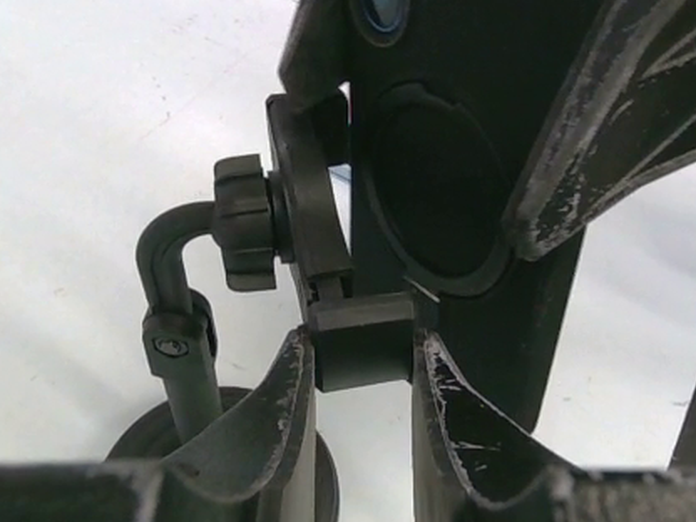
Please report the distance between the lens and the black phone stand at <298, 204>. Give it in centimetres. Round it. 16 centimetres
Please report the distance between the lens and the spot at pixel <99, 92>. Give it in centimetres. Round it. 49 centimetres
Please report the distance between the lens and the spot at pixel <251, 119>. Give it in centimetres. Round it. 49 centimetres
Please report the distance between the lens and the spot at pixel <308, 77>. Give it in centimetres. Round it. 18 centimetres
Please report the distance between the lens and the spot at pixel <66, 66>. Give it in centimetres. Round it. 51 centimetres
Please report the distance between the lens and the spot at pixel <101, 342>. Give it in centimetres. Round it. 37 centimetres
